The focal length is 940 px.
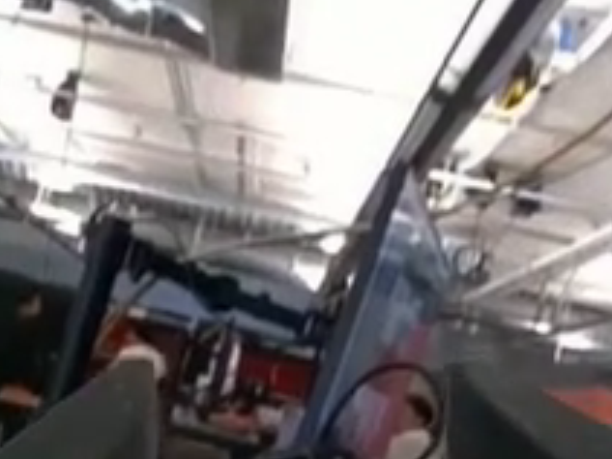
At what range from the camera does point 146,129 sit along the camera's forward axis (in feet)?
18.469

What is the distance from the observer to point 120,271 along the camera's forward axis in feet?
4.443

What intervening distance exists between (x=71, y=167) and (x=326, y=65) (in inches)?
70.52

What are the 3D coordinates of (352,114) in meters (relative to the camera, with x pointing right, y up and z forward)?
(0.241, 0.633, 5.268)

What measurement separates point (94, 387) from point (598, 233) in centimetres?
579.5

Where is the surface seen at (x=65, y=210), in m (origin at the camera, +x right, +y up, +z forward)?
(-1.461, 0.113, 5.571)

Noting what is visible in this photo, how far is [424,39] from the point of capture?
4336 millimetres

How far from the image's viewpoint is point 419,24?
422.7cm

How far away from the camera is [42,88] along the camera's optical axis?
18.147ft

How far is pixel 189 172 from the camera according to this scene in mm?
5686

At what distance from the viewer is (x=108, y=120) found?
18.386 ft

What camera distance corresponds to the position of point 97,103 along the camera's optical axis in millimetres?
5586

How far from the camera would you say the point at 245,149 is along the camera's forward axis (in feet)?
18.264

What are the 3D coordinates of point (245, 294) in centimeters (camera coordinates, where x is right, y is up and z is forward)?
(-10.0, -10.3, 148.6)
